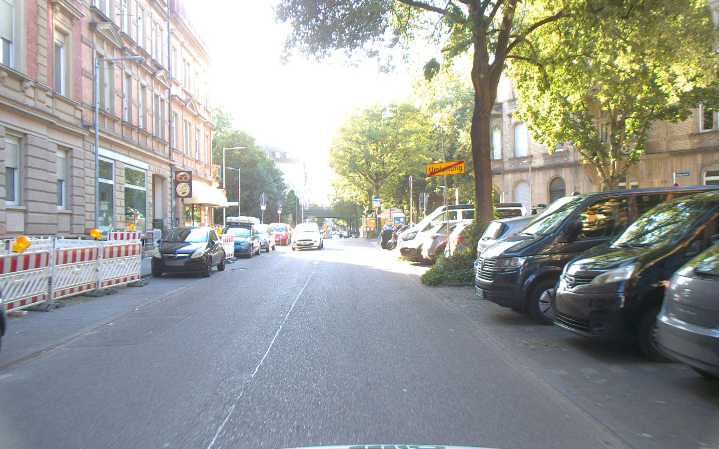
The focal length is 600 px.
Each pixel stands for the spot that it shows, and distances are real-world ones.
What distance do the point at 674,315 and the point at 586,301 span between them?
147 cm

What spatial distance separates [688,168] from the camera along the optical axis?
31314mm

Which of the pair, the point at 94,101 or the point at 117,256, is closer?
the point at 117,256

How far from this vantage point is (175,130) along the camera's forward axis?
34.3 meters

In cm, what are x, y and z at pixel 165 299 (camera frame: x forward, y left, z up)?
(1337, 441, -165)

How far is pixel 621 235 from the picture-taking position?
810cm

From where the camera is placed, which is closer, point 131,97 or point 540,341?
point 540,341

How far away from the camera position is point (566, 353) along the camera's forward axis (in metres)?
7.19

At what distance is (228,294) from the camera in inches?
539

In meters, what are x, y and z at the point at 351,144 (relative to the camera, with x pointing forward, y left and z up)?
(52.67, 1.25, 6.34)

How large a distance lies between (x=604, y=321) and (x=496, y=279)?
279 centimetres

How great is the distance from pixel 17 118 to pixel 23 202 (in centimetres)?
231

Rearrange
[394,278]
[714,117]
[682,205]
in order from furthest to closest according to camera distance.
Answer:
[714,117] → [394,278] → [682,205]

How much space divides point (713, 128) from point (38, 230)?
99.3 feet

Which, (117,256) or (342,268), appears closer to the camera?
(117,256)

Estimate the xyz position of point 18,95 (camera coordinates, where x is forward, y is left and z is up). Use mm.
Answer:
(17297, 9908, 3420)

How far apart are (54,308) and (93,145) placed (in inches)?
505

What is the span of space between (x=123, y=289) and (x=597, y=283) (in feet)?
38.8

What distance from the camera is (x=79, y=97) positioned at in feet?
70.6

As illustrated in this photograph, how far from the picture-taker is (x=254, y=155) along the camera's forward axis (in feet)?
242

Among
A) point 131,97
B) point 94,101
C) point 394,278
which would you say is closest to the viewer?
point 394,278

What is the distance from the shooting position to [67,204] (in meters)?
20.9

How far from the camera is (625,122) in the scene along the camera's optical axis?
29.8 meters
